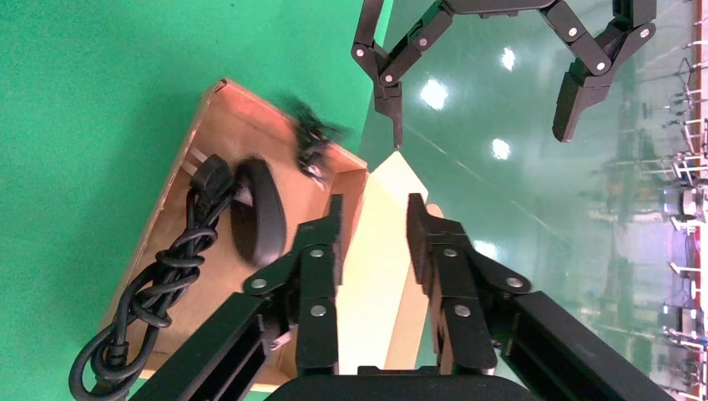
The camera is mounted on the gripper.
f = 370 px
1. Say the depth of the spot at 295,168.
40.4 centimeters
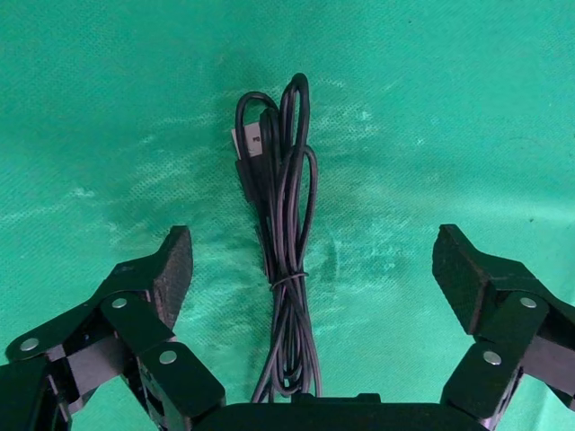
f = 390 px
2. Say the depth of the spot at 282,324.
16.5 centimeters
